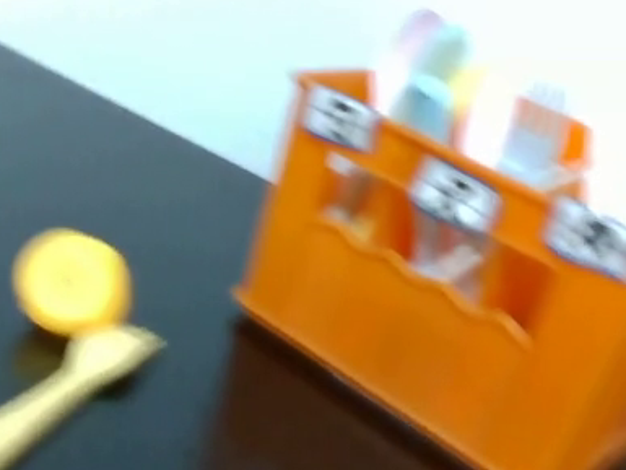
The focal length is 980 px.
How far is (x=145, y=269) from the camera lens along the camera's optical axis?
0.543 m

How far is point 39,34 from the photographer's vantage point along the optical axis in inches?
32.60

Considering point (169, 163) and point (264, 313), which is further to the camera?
point (169, 163)

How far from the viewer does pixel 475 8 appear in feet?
2.055

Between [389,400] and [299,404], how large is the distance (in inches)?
1.72

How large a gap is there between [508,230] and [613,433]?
124 millimetres

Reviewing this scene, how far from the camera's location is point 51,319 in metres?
0.453

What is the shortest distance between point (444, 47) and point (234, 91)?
0.291 meters

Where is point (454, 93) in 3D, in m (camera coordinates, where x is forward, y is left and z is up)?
(0.462, -0.066, 0.066)

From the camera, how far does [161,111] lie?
2.540ft

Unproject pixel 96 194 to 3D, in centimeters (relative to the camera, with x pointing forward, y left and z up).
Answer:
(61.0, 13.3, 2.5)

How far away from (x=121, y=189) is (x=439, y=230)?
26.0 centimetres

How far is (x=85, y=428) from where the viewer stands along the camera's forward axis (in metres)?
0.407

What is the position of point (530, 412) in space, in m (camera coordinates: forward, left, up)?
(0.424, -0.094, -0.077)

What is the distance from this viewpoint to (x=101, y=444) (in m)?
0.401

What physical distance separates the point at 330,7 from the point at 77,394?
362mm

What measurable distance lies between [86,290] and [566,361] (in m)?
0.217

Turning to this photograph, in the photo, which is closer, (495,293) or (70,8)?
(495,293)

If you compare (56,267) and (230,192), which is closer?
(56,267)

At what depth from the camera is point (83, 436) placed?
402mm

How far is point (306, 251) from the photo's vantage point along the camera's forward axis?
48.6 centimetres
